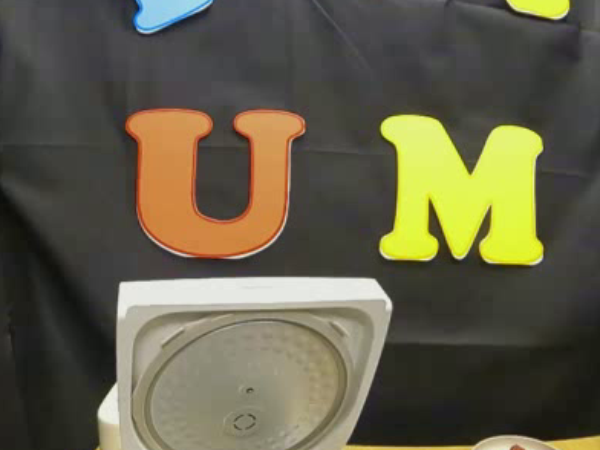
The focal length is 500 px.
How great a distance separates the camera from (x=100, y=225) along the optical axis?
2.743 feet

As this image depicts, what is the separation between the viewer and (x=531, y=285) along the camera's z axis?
90.1 centimetres

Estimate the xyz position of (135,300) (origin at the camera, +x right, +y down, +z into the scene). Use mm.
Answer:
(-119, 63, 338)

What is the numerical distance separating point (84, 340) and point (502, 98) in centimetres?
98.7

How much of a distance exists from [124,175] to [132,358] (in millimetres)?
578

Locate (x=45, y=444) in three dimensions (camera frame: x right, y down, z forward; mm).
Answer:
(-520, 536, 837)

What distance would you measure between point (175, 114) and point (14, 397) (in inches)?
27.85

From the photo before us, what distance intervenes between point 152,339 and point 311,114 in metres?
0.640

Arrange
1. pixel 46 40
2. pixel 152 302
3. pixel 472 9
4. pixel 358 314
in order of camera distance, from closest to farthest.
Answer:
pixel 152 302, pixel 358 314, pixel 46 40, pixel 472 9

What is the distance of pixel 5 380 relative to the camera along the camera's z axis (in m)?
0.766

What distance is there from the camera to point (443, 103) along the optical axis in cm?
89.5

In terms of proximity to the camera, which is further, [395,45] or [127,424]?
[395,45]

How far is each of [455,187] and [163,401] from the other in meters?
0.712

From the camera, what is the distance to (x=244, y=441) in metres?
0.430

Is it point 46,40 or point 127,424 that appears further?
point 46,40

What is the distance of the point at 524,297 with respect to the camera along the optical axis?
90.2cm

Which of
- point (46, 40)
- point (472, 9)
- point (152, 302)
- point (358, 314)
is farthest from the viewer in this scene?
point (472, 9)

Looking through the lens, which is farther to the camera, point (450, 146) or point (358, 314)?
point (450, 146)

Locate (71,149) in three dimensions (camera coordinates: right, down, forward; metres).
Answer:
(-0.410, -0.167, 0.817)

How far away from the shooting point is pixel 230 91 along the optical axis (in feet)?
2.848

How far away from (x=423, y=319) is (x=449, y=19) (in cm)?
66.5

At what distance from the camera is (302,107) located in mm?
880

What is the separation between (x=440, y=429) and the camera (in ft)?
2.949
